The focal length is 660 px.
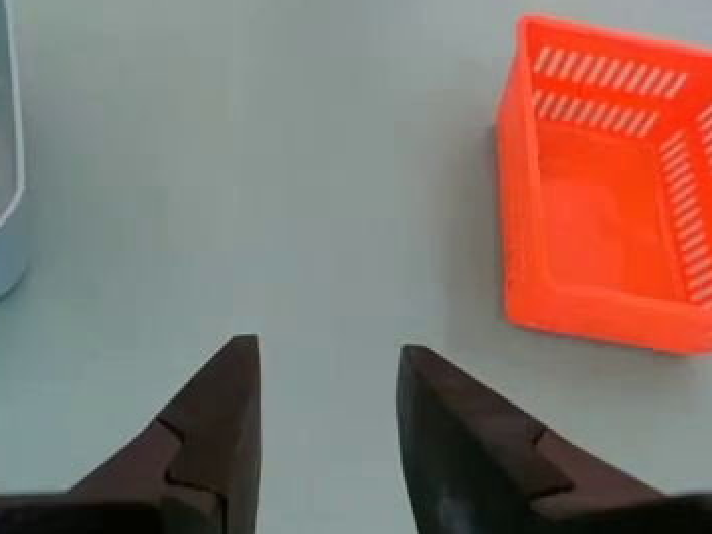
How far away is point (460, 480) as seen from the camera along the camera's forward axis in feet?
0.261

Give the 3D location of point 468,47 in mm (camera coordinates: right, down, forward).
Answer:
(65, -131, 399)

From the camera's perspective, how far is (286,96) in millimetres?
348

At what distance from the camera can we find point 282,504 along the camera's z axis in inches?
9.77

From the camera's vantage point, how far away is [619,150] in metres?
0.380

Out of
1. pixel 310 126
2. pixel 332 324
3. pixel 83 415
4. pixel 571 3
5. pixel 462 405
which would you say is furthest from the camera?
pixel 571 3

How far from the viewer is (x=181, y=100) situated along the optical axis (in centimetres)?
33.0

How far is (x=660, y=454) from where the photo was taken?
0.298 meters

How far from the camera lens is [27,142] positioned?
297mm

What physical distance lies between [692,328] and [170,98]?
0.261 metres

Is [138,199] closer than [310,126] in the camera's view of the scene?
Yes

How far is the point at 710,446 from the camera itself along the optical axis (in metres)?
0.306

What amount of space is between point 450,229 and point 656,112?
135 mm

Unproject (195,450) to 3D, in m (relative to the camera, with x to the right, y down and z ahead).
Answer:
(-0.017, 0.019, 0.067)

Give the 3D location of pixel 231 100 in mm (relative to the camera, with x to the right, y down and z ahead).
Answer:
(-66, -88, 338)

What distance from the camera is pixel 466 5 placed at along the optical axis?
0.419 metres

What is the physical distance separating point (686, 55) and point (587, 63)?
4.6 centimetres

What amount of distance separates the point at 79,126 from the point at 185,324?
119 mm

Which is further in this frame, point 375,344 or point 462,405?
point 375,344

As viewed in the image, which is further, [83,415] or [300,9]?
[300,9]

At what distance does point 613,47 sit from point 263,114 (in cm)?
17.6

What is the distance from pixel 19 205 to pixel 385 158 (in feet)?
0.607

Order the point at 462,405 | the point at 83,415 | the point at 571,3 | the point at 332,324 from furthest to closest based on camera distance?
the point at 571,3, the point at 332,324, the point at 83,415, the point at 462,405
